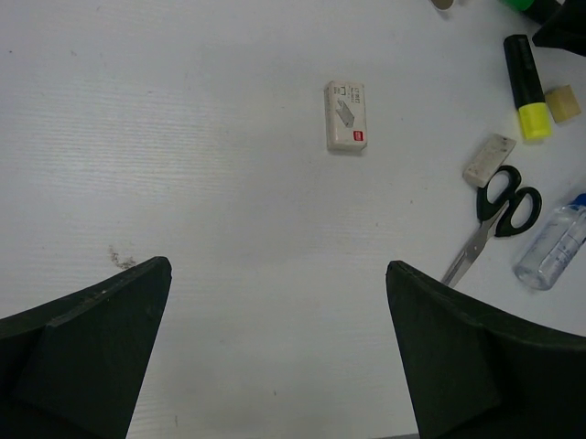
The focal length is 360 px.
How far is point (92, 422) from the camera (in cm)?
9.3
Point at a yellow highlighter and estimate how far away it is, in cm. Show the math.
Position in the image: (527, 91)
Endpoints: (514, 35), (538, 139)
Apparent size = √((538 - 514)² + (139 - 35)²) = 107 px
Actual size ≈ 10.6 cm
Depth = focal length · actual size / apparent size = 360 · 10.6 / 107 = 35.7 cm
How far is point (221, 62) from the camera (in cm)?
28.2
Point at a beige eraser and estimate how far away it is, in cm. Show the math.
Position in the image: (562, 102)
Endpoints: (555, 88), (569, 118)
Apparent size = √((569 - 555)² + (118 - 88)²) = 33 px
Actual size ≈ 3.3 cm
Depth = focal length · actual size / apparent size = 360 · 3.3 / 33 = 36.0 cm
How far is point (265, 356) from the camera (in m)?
0.268
